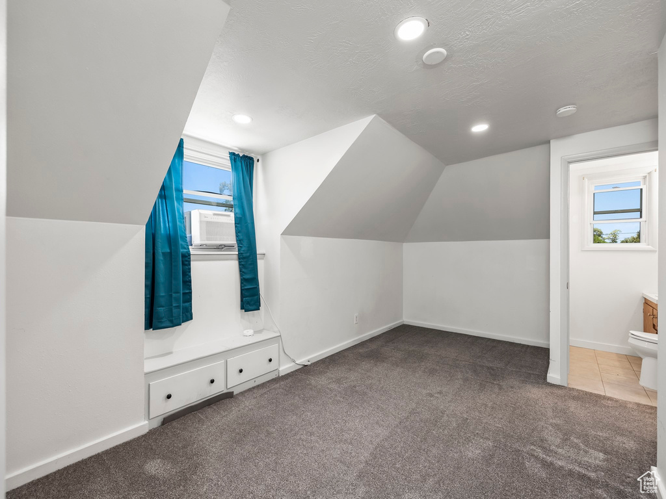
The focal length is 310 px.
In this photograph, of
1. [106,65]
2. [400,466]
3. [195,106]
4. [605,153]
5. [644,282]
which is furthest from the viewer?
[644,282]

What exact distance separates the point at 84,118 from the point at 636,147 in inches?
151

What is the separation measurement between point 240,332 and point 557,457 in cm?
259

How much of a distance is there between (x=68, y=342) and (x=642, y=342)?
4355mm

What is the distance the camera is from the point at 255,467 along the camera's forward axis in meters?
1.68

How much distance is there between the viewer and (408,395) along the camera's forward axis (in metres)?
2.53

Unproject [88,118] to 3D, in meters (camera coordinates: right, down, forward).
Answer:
(-1.16, -0.62, 1.46)

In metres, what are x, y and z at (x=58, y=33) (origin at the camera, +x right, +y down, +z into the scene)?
(-1.06, -0.84, 1.18)

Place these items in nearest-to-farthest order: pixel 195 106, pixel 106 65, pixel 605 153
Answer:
pixel 106 65 < pixel 195 106 < pixel 605 153

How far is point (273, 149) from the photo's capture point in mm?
3148

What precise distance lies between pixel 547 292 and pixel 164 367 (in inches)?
165

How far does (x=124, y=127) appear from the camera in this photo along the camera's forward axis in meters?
1.56

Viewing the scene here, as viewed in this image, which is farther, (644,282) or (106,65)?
(644,282)

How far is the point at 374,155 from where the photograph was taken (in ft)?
9.39

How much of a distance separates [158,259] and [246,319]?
109 cm

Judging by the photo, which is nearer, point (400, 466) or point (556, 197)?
point (400, 466)

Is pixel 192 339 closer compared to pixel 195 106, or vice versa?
pixel 195 106

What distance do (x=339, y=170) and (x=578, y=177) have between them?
10.4 feet

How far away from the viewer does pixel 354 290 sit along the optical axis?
12.8 feet

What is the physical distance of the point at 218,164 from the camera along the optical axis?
3.00 m

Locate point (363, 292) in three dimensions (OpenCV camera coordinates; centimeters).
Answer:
(40, 57, 405)

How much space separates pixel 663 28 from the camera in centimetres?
150

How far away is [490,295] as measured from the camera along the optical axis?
13.9 feet
